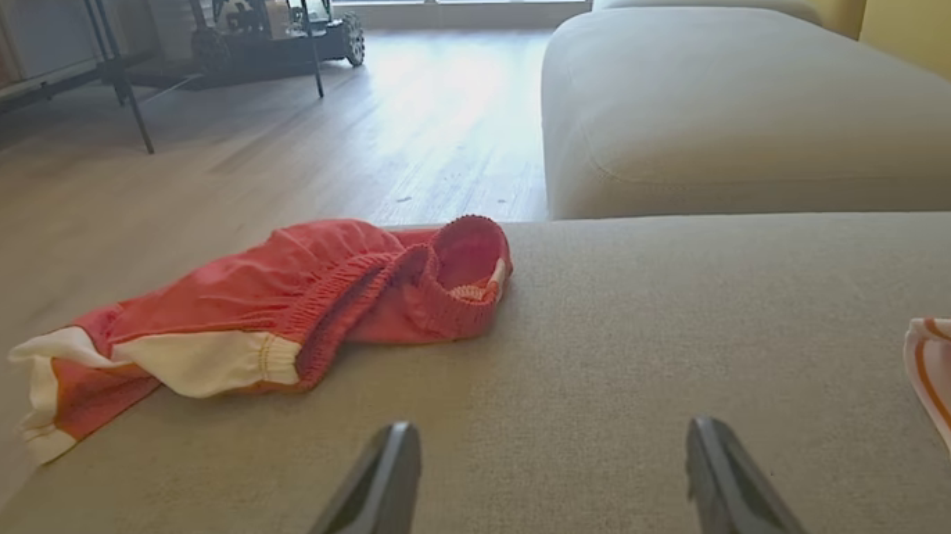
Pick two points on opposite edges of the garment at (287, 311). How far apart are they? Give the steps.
Real size: about 25.1 cm
Endpoints: (30, 395), (507, 241)
Size in the image = sqrt((507 - 30)^2 + (395 - 241)^2) = 501 px
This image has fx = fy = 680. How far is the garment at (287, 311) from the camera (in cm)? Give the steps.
Depth = focal length * real size / size in the image = 680 * 25.1 / 501 = 34.1 cm
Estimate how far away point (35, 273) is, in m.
1.331
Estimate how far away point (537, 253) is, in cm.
43.6
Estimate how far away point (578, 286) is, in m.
0.392
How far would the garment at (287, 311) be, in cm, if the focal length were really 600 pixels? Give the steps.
Depth = focal length * real size / size in the image = 600 * 25.1 / 501 = 30.1 cm
